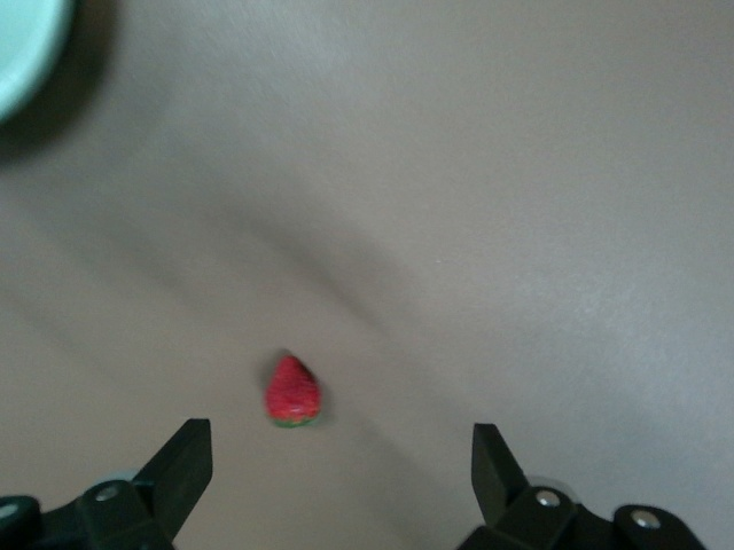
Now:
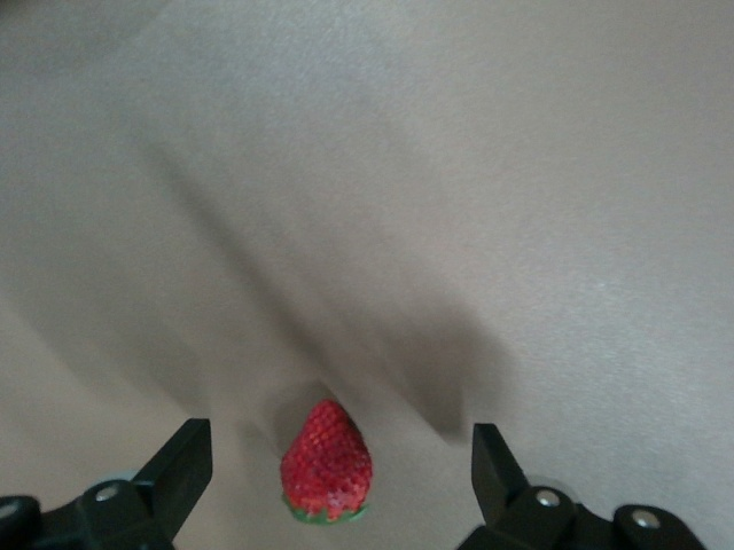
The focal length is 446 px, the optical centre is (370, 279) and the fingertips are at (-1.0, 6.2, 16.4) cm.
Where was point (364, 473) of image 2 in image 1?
[314, 394]
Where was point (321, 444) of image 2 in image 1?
[284, 378]
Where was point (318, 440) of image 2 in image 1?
[282, 377]
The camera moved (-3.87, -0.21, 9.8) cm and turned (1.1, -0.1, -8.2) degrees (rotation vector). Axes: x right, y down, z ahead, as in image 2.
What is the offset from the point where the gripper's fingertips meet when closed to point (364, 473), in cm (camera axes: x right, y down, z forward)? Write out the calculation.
In image 1: (314, 394)
Lens distortion: small
Corrected for the turn = (314, 394) rotated by (-1.1, 0.1, 8.2) degrees = (298, 394)
Disparity in y = 394 − 473 = -79 px
Pixels from centre = 394 − 279 = 115 px
Depth = (focal length × move down − pixels from centre × move ahead) / disparity = (446 × (-0.21) − 115 × 9.8) / (-79) = (-93.66 − 1127) / (-79) = -1220.66 / (-79) = 15.5 cm
Right of the camera = (x − centre x) × depth / focal length = (364 − 370) × 15.5 / 446 = -0.2 cm
Down from the camera = (y − centre y) × depth / focal length = (473 − 279) × 15.5 / 446 = 6.7 cm
Offset = (right, down, depth) − fingertips = (-0.2, 6.7, 15.5) − (-1.0, 6.2, 16.4) = (0.8, 0.5, -0.9) cm
Between the fingers? yes
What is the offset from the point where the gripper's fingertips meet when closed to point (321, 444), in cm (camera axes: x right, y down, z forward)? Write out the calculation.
In image 1: (284, 378)
Lens distortion: small
Corrected for the turn = (284, 378) rotated by (-1.1, 0.1, 8.2) degrees = (271, 374)
Disparity in y = 374 − 444 = -70 px
Pixels from centre = 374 − 279 = 95 px
Depth = (focal length × move down − pixels from centre × move ahead) / disparity = (446 × (-0.21) − 95 × 9.8) / (-70) = (-93.66 − 931) / (-70) = -1024.66 / (-70) = 14.6 cm
Right of the camera = (x − centre x) × depth / focal length = (321 − 370) × 14.6 / 446 = -1.6 cm
Down from the camera = (y − centre y) × depth / focal length = (444 − 279) × 14.6 / 446 = 5.4 cm
Offset = (right, down, depth) − fingertips = (-1.6, 5.4, 14.6) − (-1.0, 6.2, 16.4) = (-0.6, -0.8, -1.8) cm
Between the fingers? yes
